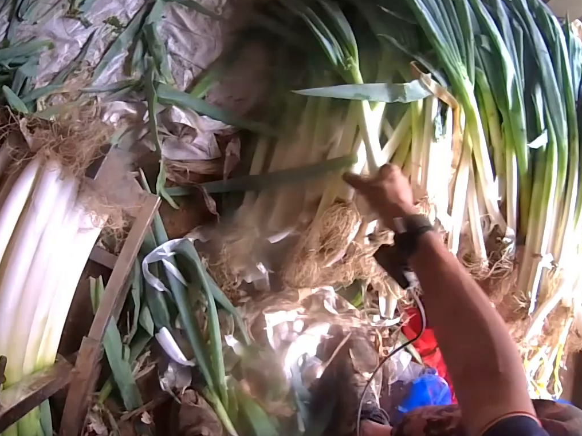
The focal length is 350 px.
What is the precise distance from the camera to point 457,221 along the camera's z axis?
2.022 feet

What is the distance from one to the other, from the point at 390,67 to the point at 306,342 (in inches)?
22.02

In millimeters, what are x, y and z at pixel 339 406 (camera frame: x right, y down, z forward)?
(97, 354, 594)

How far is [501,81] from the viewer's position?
0.63 metres

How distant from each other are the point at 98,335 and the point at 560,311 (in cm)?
93.9

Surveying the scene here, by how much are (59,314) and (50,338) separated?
0.04 m

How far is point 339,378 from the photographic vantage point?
2.005 feet

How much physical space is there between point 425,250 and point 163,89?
585 mm

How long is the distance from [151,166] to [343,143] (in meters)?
0.36

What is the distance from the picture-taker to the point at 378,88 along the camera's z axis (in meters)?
0.58

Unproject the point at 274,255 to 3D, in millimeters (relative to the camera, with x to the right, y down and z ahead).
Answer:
(-28, 65, 613)

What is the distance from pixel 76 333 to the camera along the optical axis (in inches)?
22.10

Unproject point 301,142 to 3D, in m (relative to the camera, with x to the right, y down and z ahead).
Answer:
(0.020, -0.146, 0.668)

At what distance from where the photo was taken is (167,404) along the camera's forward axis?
0.57m

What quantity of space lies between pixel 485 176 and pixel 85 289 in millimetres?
799

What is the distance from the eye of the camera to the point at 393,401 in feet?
2.17

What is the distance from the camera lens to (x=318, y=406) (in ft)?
1.97

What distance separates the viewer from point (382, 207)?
477 millimetres
